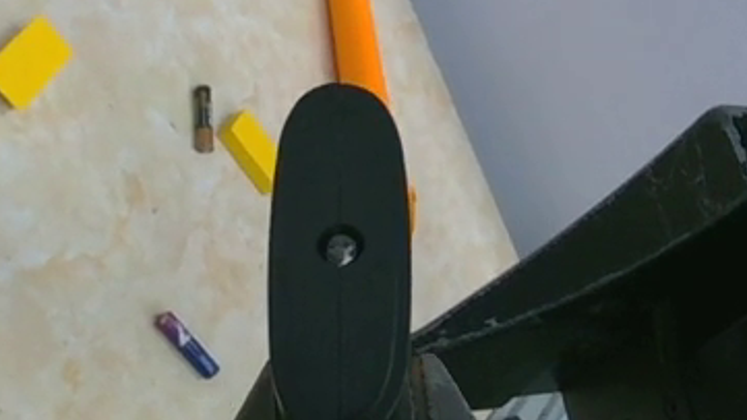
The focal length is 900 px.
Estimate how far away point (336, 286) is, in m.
0.09
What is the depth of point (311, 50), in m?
0.67
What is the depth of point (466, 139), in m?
0.84
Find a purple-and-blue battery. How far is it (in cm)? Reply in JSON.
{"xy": [166, 321], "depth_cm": 47.0}
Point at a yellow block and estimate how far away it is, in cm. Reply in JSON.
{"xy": [32, 56], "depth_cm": 43.3}
